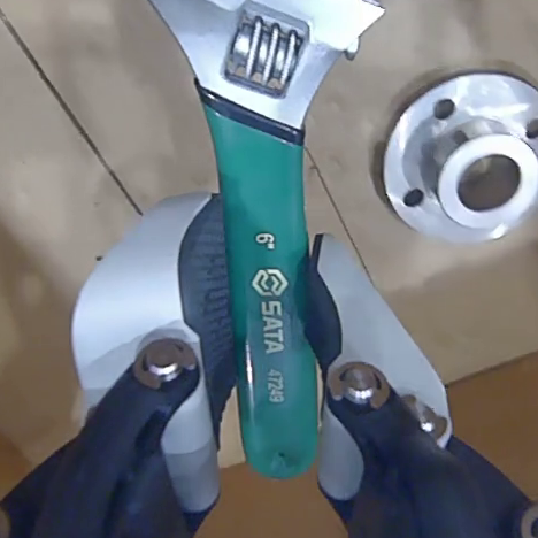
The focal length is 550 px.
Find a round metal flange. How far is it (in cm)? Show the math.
Position in the image: (470, 160)
Endpoints: (429, 235), (513, 76)
Size in the image = sqrt((513 - 429)^2 + (235 - 76)^2) = 180 px
Real size: about 5.6 cm
Depth = focal length * real size / size in the image = 550 * 5.6 / 180 = 17.1 cm
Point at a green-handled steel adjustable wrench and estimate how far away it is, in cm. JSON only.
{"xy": [261, 29], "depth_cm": 10.2}
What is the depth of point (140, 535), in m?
0.077
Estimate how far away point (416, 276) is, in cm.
20.6
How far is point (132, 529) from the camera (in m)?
0.075
